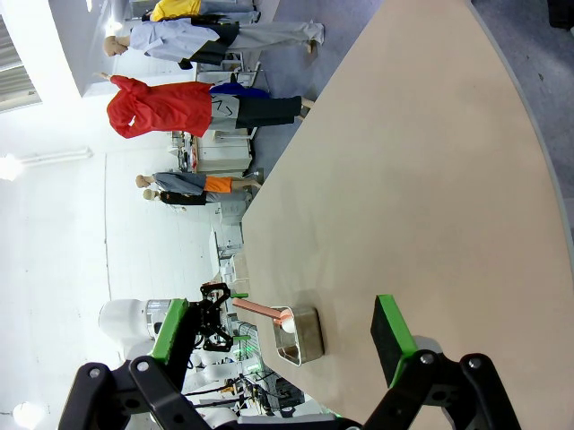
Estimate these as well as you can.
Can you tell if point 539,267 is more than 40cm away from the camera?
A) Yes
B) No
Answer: B)
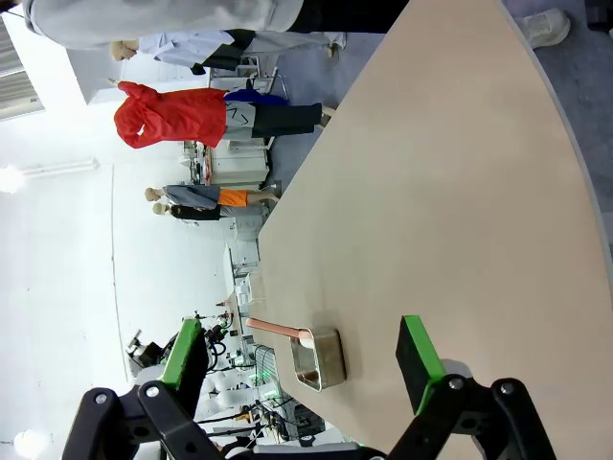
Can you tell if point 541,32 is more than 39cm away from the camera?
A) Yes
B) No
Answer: A)
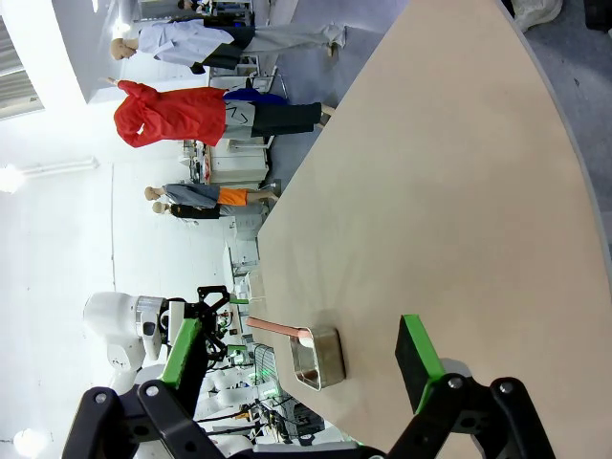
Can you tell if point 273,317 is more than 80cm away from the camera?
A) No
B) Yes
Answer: B)
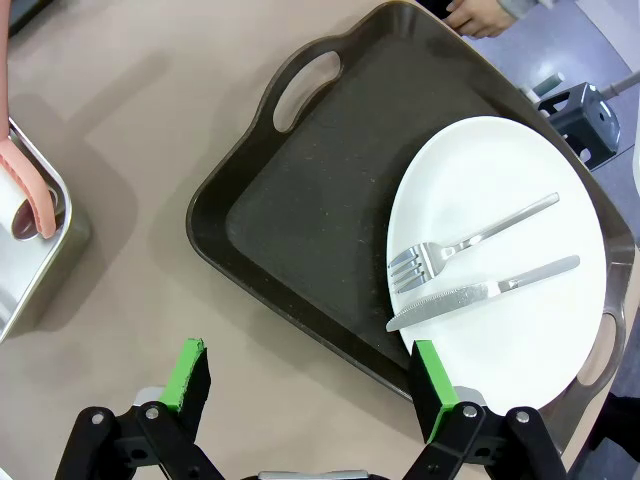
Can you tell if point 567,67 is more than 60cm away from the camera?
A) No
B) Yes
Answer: B)
